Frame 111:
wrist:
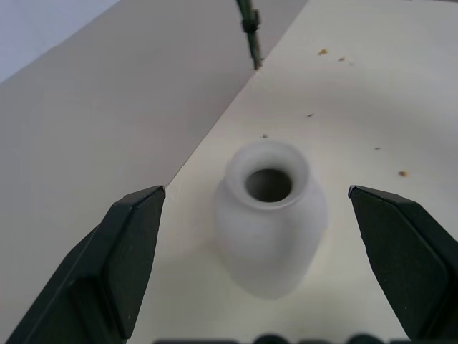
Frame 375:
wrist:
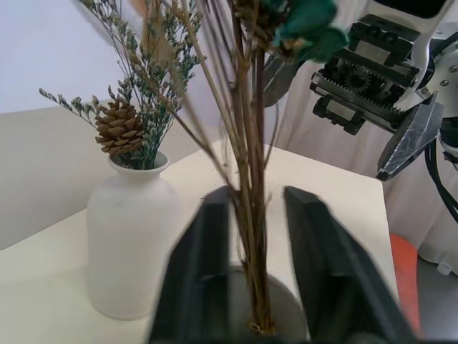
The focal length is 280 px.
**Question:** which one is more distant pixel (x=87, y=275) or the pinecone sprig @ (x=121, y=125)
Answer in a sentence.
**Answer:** Pixel (x=87, y=275) is farther.

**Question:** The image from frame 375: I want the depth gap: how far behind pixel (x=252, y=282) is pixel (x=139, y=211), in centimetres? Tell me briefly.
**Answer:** 10.8 cm more distance.

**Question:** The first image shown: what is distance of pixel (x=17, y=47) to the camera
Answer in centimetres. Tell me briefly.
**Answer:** 46.0 cm, roughly.

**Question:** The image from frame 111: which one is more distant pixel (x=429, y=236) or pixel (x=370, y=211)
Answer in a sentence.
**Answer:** I think pixel (x=370, y=211).

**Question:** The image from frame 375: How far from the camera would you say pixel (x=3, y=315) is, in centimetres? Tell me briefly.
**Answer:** Approximately 23.3 cm.

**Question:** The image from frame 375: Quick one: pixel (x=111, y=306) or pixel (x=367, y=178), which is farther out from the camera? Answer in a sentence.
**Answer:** Pixel (x=367, y=178) is farther.

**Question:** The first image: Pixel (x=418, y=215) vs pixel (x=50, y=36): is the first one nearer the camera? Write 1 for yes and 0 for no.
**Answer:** 1

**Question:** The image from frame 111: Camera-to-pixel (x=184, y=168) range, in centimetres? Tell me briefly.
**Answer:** Around 34.8 cm.

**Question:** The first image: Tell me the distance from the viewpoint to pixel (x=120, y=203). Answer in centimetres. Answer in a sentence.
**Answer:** It's roughly 7.9 cm from the lens.

